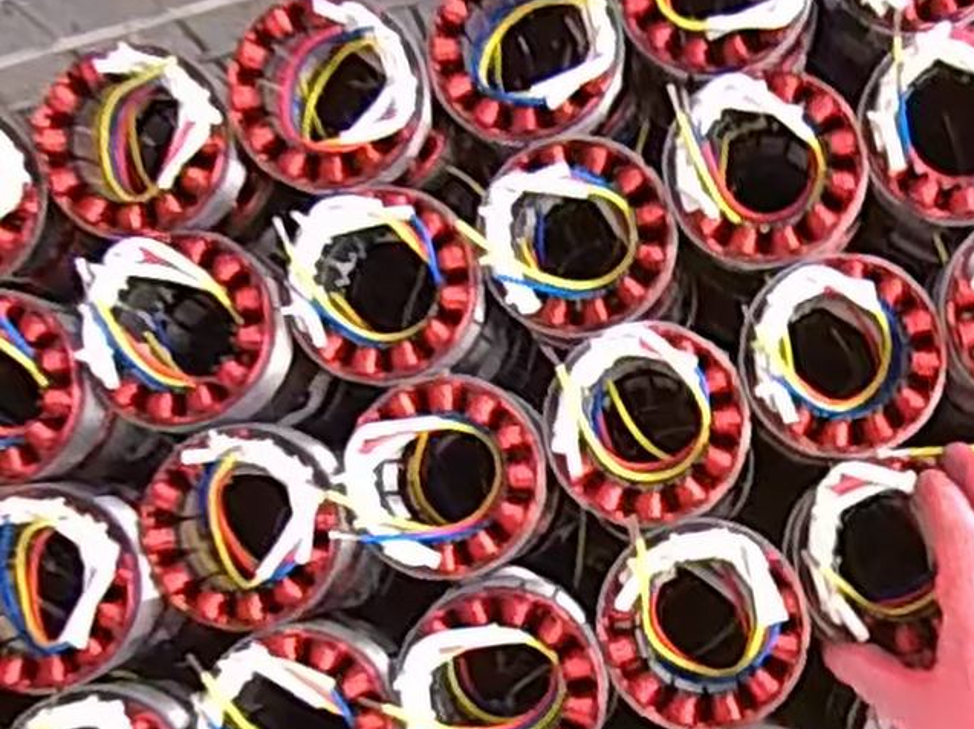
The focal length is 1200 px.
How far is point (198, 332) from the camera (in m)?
0.507
